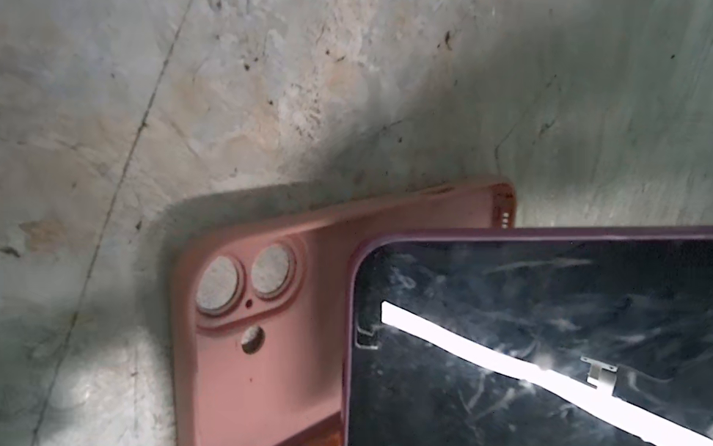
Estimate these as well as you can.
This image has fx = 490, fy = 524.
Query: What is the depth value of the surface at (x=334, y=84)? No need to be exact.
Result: 14 centimeters from the camera.
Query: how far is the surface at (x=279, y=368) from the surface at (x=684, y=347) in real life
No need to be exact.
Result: Just about 11 centimeters.
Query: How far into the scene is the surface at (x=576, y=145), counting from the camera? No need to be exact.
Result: About 27 centimeters from the camera.
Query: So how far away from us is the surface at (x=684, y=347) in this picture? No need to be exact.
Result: It's about 14 centimeters away.
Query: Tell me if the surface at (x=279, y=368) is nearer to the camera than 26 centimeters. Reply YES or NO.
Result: YES
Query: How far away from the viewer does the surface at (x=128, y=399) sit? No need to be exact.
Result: Roughly 11 centimeters.
